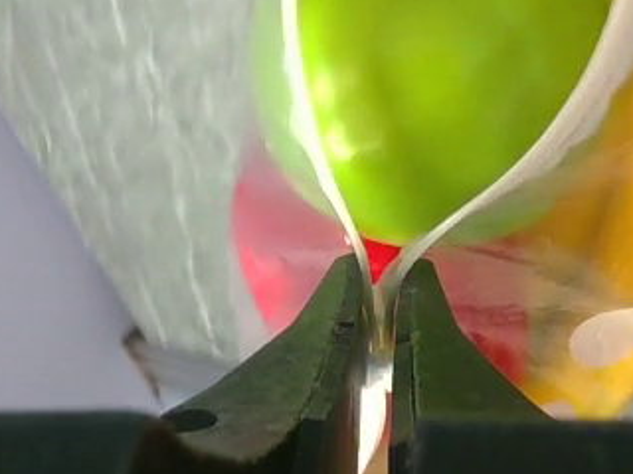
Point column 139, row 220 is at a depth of 25.7 in.
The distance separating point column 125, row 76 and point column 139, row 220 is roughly 6.1 in.
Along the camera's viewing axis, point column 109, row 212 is 26.7 in out.
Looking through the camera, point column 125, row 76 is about 20.9 in away.
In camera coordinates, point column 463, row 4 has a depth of 5.7 in.
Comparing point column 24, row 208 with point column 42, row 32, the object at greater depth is point column 24, row 208.
